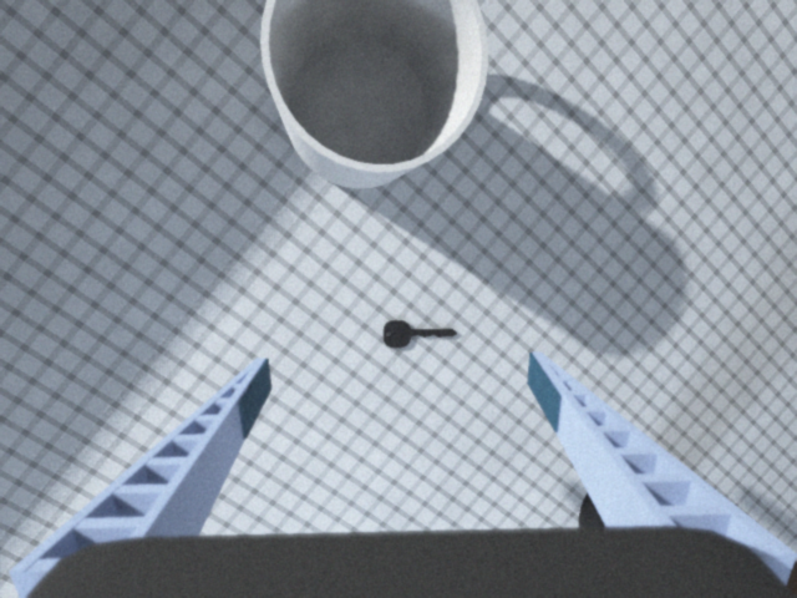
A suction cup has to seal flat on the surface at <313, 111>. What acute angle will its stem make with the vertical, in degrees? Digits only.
0
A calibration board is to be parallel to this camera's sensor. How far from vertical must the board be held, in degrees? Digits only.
76
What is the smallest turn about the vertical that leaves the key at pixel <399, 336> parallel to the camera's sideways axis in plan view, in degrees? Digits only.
1
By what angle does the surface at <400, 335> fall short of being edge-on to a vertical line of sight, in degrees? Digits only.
90
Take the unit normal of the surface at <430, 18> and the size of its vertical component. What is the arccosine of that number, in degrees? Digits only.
90
